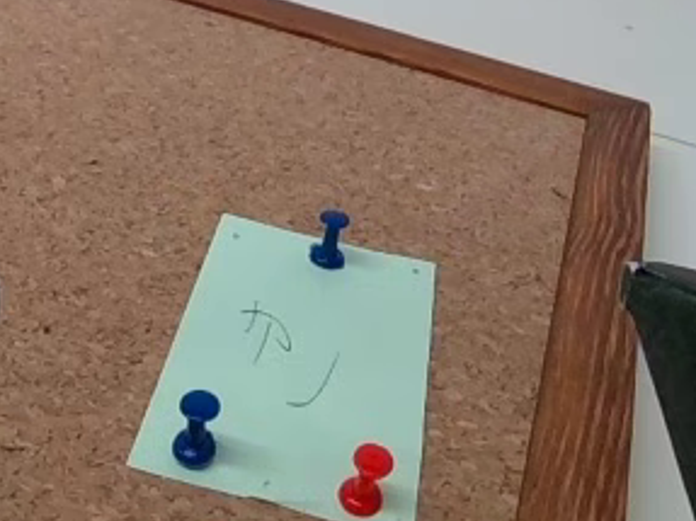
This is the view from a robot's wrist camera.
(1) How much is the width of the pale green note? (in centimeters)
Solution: 5.0 cm
